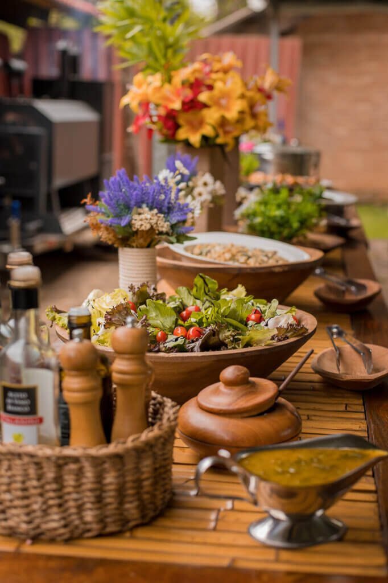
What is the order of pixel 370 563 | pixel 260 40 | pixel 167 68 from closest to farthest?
pixel 370 563 → pixel 167 68 → pixel 260 40

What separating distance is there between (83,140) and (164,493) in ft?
24.9

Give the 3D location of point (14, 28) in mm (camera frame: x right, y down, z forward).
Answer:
(-2391, -3505, 10570)

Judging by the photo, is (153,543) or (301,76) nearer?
(153,543)

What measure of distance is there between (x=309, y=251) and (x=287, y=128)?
456 inches

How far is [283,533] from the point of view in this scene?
1.08m

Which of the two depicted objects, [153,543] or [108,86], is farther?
[108,86]

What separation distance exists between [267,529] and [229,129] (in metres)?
2.09

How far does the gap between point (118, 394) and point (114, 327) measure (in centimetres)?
45

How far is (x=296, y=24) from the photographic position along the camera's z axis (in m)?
15.4

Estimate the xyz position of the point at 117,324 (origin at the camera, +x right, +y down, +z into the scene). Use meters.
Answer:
(-0.15, 0.07, 1.56)

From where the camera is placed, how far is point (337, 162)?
1559 cm

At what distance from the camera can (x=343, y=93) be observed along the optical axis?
50.5 feet

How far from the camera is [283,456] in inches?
43.9

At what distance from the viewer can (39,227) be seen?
23.7 ft

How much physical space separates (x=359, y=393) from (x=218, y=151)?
1595mm

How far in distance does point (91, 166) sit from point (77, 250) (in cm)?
98

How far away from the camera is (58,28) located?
37.4ft

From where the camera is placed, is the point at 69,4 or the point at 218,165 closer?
the point at 218,165

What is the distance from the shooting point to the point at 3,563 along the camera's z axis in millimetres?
1039

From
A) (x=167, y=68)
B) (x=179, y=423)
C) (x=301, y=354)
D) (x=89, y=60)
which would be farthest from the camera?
(x=89, y=60)

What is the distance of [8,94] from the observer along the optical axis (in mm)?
9625

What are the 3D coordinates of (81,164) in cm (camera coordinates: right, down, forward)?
(-120, -135, 845)
